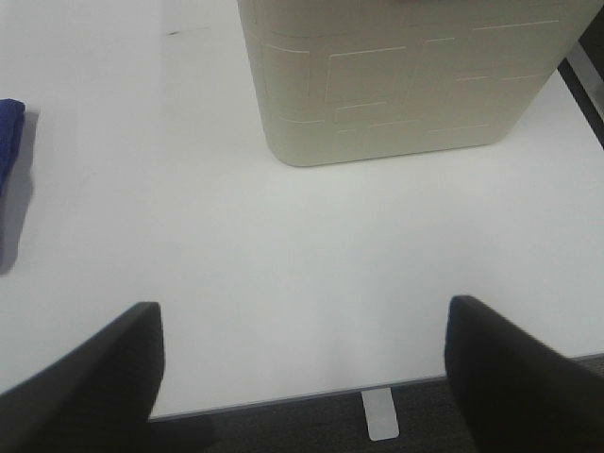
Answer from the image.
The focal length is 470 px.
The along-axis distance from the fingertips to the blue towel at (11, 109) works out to 0.30 meters.
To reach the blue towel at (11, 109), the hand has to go left.
